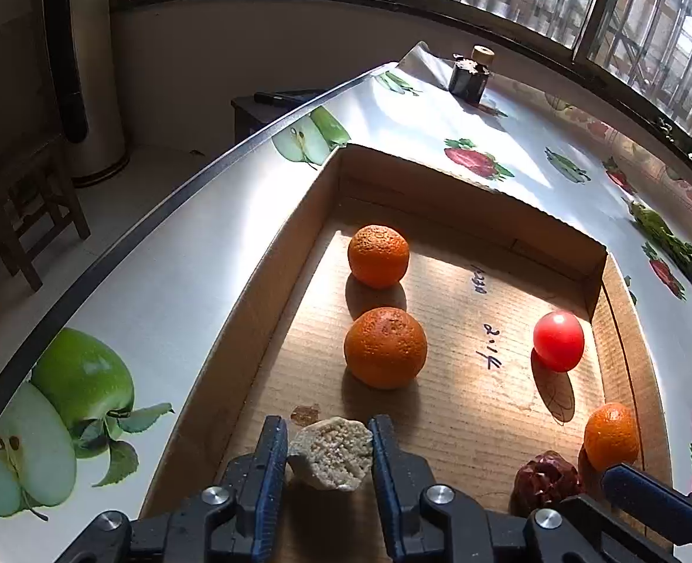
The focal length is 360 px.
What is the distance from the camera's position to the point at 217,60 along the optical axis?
1240 millimetres

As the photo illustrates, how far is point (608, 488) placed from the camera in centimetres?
10.3

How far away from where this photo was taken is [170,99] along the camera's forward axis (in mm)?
1409

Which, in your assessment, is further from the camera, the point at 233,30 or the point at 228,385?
the point at 233,30

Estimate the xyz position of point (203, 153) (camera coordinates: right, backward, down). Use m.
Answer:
(-0.688, -1.605, -0.648)

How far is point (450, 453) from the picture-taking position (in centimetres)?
13.2

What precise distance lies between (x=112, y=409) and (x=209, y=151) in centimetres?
171.5

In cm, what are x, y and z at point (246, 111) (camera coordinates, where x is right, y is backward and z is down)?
(-29.2, -98.6, -52.6)

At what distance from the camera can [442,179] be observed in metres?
0.216

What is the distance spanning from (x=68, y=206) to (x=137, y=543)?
1.489 meters

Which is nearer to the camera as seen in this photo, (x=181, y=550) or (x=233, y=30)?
(x=181, y=550)

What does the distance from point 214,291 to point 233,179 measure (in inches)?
2.81

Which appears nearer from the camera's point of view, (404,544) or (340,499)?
(404,544)

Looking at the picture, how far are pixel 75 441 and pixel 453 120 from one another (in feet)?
1.560

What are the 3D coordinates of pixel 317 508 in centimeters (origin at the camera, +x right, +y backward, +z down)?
(-0.9, -11.0, 8.0)

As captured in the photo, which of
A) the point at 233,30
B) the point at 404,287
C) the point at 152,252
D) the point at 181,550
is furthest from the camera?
the point at 233,30

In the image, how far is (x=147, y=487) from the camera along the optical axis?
103 mm

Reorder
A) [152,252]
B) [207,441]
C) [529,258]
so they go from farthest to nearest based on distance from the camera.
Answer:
[529,258] → [152,252] → [207,441]

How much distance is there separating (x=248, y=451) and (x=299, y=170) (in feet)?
0.590

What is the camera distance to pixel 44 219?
116.6 cm

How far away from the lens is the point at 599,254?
8.39 inches

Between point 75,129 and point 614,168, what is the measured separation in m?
1.871

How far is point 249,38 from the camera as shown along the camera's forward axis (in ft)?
3.779
